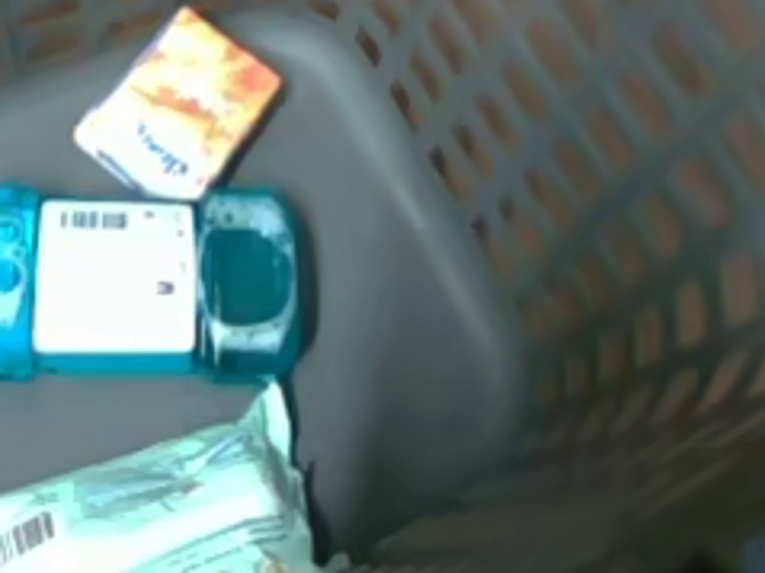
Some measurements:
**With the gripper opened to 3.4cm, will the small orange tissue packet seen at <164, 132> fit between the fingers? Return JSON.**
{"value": false}

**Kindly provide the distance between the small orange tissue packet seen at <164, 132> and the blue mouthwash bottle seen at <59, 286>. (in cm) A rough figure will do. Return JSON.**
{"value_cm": 8}

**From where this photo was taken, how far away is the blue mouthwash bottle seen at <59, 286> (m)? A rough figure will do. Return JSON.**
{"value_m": 0.37}

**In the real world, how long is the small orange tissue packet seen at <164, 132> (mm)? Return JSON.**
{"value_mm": 76}

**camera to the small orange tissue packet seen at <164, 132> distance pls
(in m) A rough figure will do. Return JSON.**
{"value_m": 0.42}

